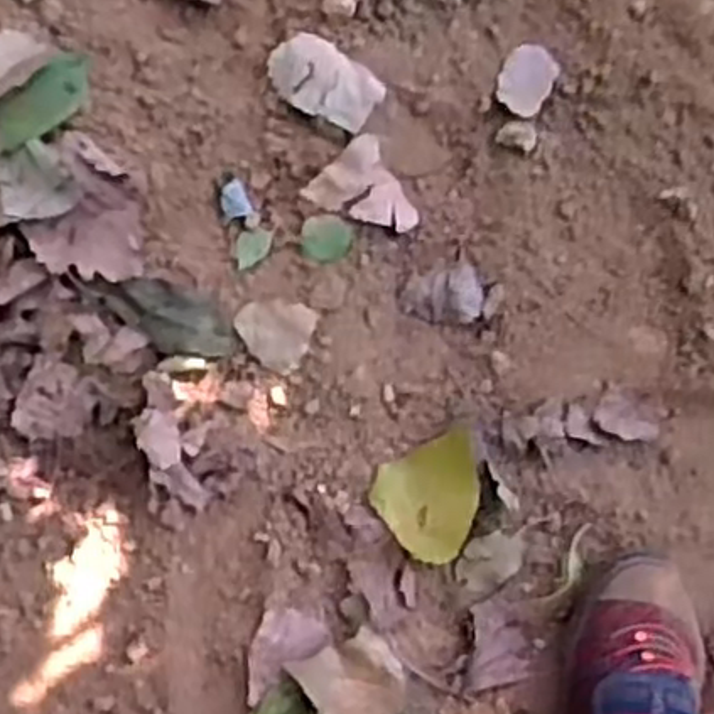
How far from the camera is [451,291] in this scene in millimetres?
690

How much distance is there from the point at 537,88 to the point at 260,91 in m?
0.18

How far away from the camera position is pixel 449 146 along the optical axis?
72.2cm

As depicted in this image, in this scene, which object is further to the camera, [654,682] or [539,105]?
[539,105]

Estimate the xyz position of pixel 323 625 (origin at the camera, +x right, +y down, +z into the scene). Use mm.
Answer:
(-21, 168, 666)

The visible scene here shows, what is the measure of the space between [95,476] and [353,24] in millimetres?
326

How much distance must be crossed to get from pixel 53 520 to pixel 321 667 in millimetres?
192

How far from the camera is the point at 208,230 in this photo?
70.8 cm

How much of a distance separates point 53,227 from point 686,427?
0.41m

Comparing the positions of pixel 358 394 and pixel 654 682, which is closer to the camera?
pixel 654 682

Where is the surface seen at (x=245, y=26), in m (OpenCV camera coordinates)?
(-0.069, -0.206, 0.727)

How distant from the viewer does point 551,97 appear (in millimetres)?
722

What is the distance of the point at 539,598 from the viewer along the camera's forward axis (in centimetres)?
66.3

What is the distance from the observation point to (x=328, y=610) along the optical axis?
2.199 ft

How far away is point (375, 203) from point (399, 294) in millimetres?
58

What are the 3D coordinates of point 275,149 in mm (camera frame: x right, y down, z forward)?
(-50, -128, 715)

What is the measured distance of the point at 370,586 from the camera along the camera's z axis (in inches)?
26.20

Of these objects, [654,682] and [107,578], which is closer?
[654,682]

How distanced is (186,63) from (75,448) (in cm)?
25.0

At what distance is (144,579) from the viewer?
0.67 metres

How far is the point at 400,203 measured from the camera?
70.9 cm
